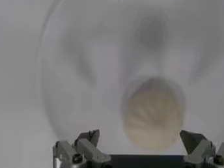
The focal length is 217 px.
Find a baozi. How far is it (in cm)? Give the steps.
Position in the image: (153, 116)
Opposite edges: (130, 140), (177, 93)
Apparent size = √((177 - 130)² + (140 - 93)²) = 66 px
Physical size ≈ 9.1 cm
Distance = focal length × physical size / apparent size = 217 × 9.1 / 66 = 29.9 cm
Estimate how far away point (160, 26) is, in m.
0.290
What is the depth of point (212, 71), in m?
0.302
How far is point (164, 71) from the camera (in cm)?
29.7
